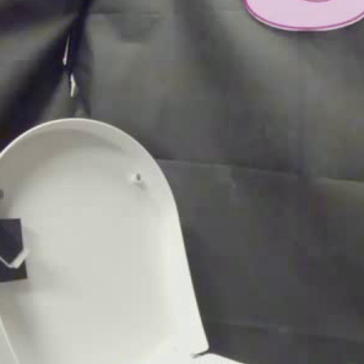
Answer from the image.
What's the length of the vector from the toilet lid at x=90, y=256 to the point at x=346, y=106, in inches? 19.8 in.
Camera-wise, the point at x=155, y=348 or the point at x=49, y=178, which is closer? The point at x=49, y=178.
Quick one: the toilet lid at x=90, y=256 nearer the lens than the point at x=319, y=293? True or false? True.
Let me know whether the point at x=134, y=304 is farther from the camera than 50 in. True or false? False.
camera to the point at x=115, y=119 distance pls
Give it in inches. 32.7 in.
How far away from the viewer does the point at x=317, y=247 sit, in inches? 27.4 in.
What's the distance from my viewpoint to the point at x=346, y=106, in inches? 25.6 in.
